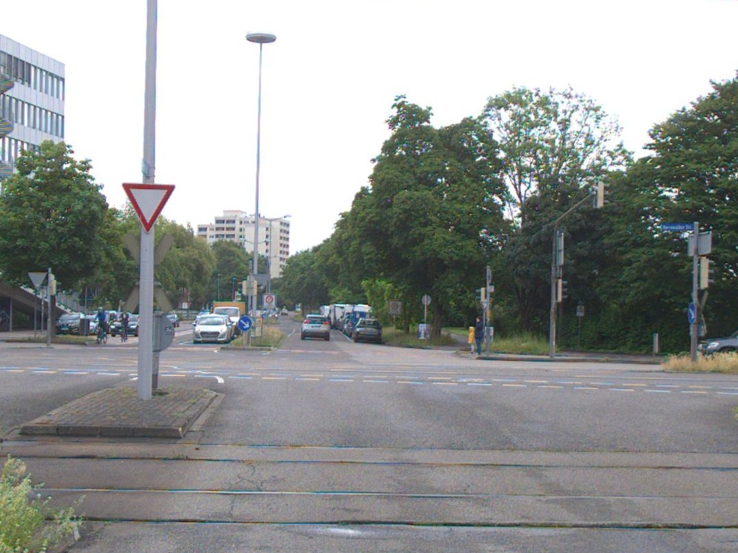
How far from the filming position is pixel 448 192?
218 feet

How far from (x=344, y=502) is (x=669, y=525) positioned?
255cm

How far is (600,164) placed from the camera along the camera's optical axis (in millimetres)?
66381

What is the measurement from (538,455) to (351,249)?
5525 centimetres

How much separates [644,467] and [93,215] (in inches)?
1631

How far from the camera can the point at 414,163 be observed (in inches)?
2672

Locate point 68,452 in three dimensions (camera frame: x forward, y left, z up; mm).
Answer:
(11840, 3290, -1834)

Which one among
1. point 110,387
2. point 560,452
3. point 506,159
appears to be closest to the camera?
point 560,452

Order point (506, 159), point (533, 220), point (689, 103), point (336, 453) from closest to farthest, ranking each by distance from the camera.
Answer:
point (336, 453) < point (689, 103) < point (533, 220) < point (506, 159)

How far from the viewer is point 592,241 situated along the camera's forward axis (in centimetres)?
6215

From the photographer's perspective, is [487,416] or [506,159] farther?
[506,159]

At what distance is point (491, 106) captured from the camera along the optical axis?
235ft

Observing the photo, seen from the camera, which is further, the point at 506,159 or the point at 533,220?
the point at 506,159

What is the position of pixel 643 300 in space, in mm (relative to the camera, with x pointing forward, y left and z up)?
(59430, -14491, -1241)

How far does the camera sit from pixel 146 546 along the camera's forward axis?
7041 mm

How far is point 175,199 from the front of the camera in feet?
56.0

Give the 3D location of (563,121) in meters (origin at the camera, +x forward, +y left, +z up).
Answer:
(68.56, -11.84, 9.00)

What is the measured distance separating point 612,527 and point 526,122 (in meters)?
60.4

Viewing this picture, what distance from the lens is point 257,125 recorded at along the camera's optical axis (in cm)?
5279

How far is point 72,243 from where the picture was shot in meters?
49.9

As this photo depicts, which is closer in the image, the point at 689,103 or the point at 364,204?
the point at 689,103

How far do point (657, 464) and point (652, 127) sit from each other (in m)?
49.5

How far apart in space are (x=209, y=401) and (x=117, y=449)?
4.92 metres
